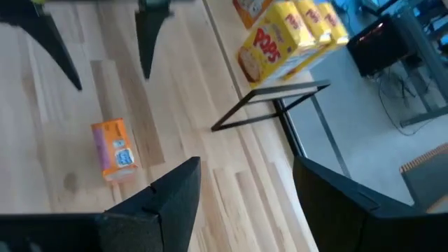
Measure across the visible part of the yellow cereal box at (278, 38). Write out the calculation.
Real size: about 12.5 cm
Endpoints: (238, 61), (304, 24)
Apparent size = sqrt((304 - 238)^2 + (61 - 24)^2) = 76 px
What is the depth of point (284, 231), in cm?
50.4
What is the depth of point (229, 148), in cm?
51.3
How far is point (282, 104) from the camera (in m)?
0.61
